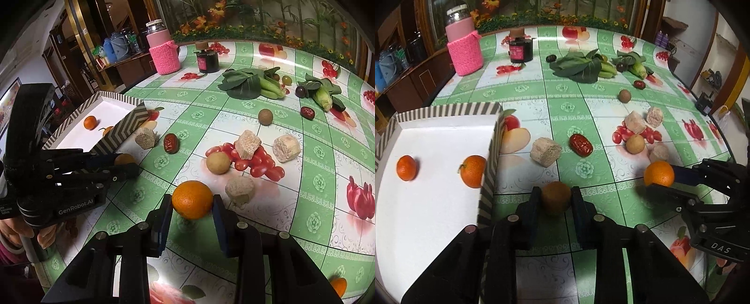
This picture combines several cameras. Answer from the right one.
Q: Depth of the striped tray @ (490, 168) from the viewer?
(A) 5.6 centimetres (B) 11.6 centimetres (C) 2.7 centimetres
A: (B) 11.6 centimetres
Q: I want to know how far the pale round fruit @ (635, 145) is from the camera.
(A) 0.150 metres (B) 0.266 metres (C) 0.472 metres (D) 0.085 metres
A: (A) 0.150 metres
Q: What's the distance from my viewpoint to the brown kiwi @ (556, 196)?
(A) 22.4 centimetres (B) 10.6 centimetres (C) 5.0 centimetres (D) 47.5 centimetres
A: (B) 10.6 centimetres
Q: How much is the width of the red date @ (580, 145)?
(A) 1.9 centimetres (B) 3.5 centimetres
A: (A) 1.9 centimetres
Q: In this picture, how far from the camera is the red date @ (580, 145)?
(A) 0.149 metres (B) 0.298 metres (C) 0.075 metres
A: (A) 0.149 metres
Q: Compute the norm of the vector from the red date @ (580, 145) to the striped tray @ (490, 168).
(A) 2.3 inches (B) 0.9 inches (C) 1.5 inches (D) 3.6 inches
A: (D) 3.6 inches
